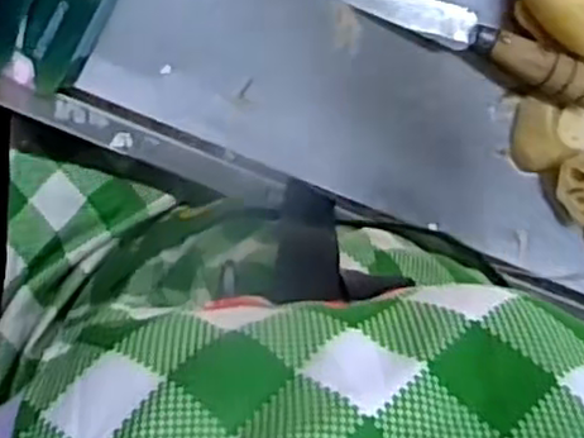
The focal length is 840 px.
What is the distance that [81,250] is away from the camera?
540 millimetres

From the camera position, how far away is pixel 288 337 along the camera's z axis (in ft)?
0.951

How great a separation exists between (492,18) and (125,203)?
0.274m

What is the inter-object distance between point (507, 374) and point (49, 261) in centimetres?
35.8

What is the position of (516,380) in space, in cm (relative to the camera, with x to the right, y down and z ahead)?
(7.1, 5.0, 27.6)

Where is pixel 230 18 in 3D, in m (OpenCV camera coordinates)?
(-0.040, -0.131, 0.537)

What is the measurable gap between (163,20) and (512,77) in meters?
0.233

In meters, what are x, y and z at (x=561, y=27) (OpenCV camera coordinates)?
(0.171, -0.121, 0.522)

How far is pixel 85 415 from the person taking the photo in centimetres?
26.9

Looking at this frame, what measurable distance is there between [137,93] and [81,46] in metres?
0.047

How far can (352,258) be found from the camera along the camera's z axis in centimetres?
43.8

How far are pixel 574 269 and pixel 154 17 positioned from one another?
34.2 centimetres

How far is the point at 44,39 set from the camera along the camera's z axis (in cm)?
50.3

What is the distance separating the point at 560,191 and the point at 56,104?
0.340 meters

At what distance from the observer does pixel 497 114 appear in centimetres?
57.7

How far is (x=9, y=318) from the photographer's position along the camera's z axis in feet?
1.752

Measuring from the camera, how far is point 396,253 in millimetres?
453

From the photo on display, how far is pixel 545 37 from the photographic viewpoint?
1.786 ft
